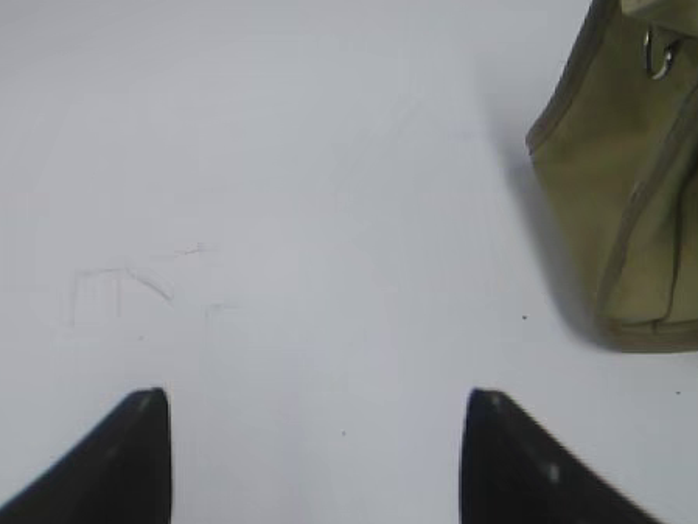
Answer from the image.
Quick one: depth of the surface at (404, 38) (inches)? I'd estimate 24.5 in.
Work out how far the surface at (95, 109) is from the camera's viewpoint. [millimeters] Roughly 556 mm from the viewpoint.
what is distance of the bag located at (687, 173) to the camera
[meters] Depth: 0.366 m.
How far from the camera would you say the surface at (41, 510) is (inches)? The depth is 3.2 in.
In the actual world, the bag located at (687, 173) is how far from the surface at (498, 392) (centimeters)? approx 14.2 cm
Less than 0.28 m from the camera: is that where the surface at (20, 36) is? No
